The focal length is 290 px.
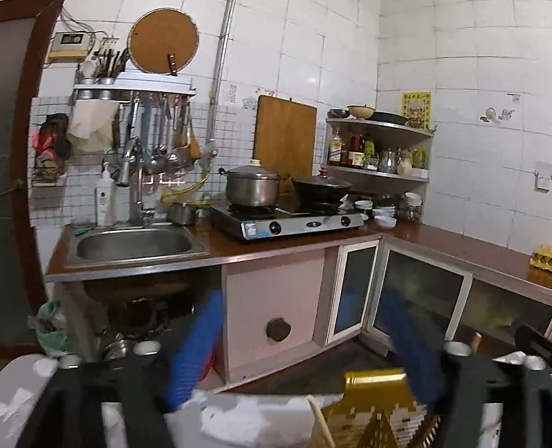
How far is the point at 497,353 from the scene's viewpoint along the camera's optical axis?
3.107 feet

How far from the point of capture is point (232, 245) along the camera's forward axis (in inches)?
42.83

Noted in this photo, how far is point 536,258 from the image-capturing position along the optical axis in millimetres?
973

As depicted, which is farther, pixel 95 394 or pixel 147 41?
pixel 147 41

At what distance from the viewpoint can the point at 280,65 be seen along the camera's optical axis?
1.529 meters

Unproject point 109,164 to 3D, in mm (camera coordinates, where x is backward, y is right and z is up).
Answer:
(-1127, -762, 266)

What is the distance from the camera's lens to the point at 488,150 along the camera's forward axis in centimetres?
137.6

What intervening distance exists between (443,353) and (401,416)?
25.2 centimetres

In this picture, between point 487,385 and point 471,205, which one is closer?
point 487,385

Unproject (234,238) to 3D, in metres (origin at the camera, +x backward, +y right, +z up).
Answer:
(-1.158, -0.170, -0.060)

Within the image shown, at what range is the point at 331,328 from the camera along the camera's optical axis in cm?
143.5

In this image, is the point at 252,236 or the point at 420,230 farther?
the point at 420,230

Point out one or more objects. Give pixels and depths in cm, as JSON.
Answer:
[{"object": "dark wok", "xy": [322, 187], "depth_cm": 138.2}, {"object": "steel sink", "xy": [135, 245], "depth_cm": 98.4}, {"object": "lidded pot", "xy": [253, 187], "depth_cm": 119.4}, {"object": "gas stove", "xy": [288, 222], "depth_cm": 119.0}]

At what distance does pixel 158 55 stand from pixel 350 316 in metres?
1.708

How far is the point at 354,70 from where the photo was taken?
6.108ft

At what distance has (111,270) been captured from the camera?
0.747m

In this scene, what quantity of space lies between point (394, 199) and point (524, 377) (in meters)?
2.028

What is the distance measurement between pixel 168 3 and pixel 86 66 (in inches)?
21.16
